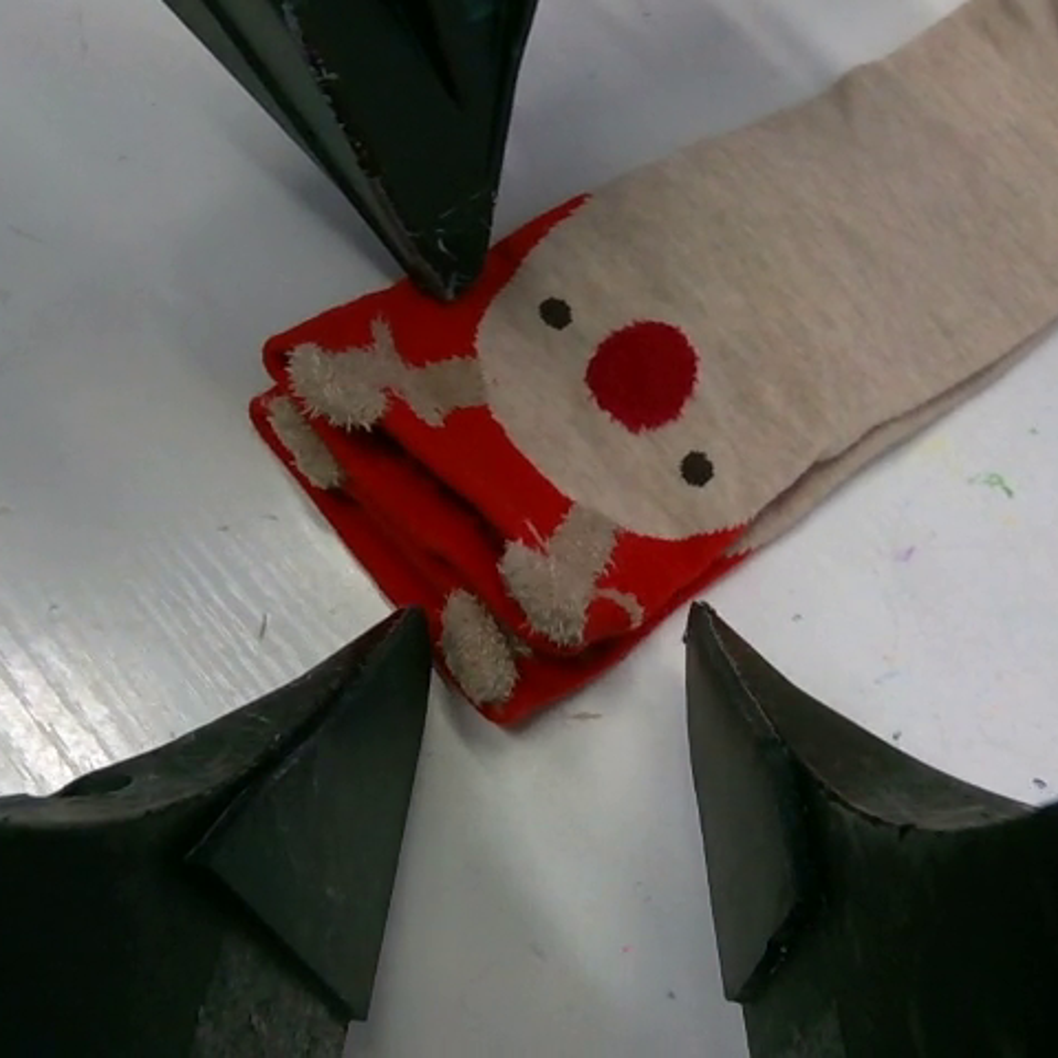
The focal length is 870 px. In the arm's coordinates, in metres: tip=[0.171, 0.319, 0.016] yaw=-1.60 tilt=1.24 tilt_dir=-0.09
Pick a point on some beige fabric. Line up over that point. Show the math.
Beige fabric: at (858, 254)
Spot straight below the gripper: (553, 631)
Gap right in the image ≈ 0.070 m
Gap up in the image ≈ 0.093 m
Image right, in the arm's axes = (cos(yaw), sin(yaw)) = (cos(-1.60), sin(-1.60)) = (-0.029, -1.000)
Image up, in the arm's axes = (-sin(yaw), cos(yaw)) = (1.000, -0.029)
Move = gap right · image right + gap up · image up = 0.070 · (-0.029, -1.000) + 0.093 · (1.000, -0.029) = (0.091, -0.073) m
Target = tip + move = (0.171, 0.319) + (0.091, -0.073) = (0.262, 0.246) m
Length of the move = √(0.091² + (-0.073)²) = 0.117 m
Lined up already (within 0.02 m)? 0.117 ≥ 0.02, so no
